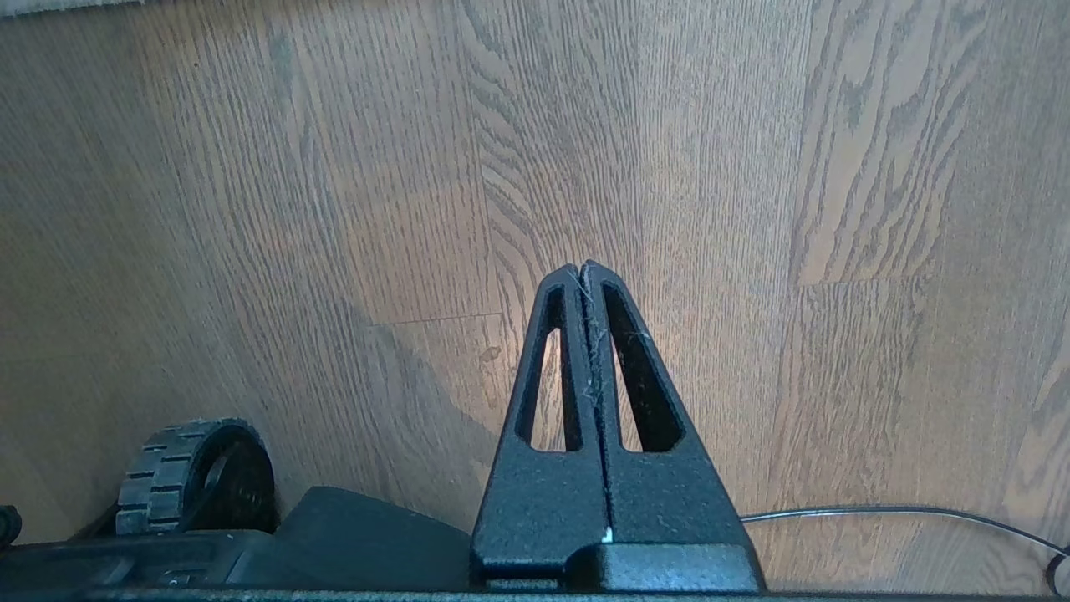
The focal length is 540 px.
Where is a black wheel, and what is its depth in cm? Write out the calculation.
Position in the image: (198, 486)
Opposite edges: (126, 477), (272, 475)
Apparent span = sqrt((272 - 126)^2 + (477 - 475)^2) = 146 px
Physical span ≈ 12.2 cm
Distance = focal length * physical span / apparent span = 540 * 12.2 / 146 = 45.1 cm
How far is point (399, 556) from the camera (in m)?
0.49
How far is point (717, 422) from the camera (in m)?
0.52
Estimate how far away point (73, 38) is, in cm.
39.0
